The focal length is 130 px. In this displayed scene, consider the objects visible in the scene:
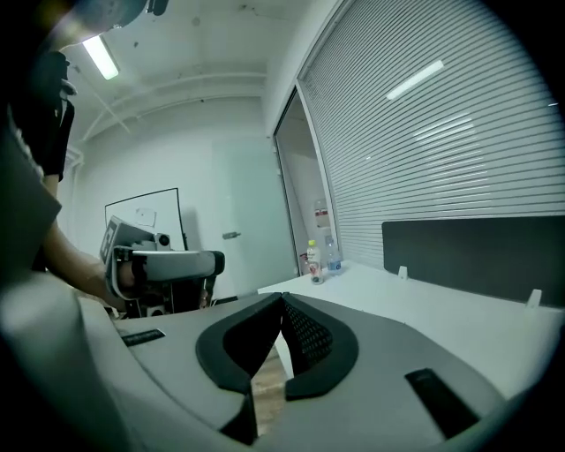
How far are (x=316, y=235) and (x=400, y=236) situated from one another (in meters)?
1.71

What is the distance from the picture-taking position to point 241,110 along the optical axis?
6.058ft

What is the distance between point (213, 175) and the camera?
62.17 inches

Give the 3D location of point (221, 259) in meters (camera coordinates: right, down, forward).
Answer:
(-0.062, 0.035, 0.125)

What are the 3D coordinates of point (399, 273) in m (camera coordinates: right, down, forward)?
(0.501, 0.210, 0.446)

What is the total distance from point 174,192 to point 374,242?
198.8 cm

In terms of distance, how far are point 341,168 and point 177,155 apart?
2.19 metres

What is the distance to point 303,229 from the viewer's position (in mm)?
2081

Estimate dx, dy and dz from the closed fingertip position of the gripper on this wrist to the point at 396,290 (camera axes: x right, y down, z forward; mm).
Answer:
(435, 197, 273)

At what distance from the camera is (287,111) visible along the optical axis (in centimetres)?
128.0

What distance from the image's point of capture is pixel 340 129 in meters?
0.68

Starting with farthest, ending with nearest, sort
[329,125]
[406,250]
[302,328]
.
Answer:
[329,125], [406,250], [302,328]

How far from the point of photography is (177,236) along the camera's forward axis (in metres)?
1.33

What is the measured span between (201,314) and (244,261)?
1685 mm

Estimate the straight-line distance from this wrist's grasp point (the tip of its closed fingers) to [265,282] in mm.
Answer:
1752

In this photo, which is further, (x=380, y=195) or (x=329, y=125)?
(x=329, y=125)

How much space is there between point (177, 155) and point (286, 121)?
1.63m

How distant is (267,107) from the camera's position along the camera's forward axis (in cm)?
169.4

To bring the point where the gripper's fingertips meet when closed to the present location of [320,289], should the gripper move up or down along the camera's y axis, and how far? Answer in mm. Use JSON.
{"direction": "down", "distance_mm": 238}

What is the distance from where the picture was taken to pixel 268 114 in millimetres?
1670

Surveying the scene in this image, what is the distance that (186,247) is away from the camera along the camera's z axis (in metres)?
1.37

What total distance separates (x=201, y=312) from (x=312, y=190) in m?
2.25

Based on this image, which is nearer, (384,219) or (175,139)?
(384,219)

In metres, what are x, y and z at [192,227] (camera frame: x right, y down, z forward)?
(-1.218, 0.040, 1.609)

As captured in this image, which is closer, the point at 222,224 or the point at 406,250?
the point at 406,250

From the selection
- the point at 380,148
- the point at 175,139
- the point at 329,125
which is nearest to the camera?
the point at 380,148

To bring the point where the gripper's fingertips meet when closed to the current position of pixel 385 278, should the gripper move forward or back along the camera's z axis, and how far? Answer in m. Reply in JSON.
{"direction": "forward", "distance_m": 0.377}
